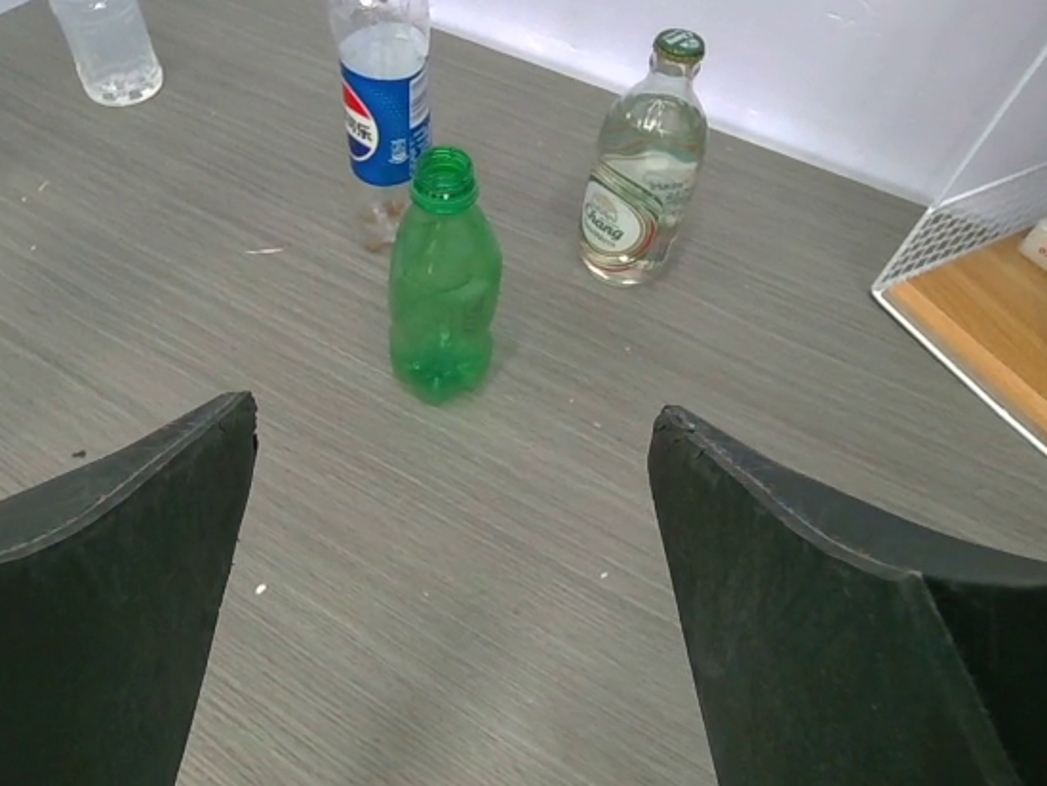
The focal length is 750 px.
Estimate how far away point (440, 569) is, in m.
0.38
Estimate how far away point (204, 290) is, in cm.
49.3
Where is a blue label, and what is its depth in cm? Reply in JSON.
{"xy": [385, 109], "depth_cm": 42.5}
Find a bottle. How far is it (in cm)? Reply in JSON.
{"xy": [655, 130], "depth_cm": 42.2}
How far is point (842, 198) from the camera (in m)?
0.58
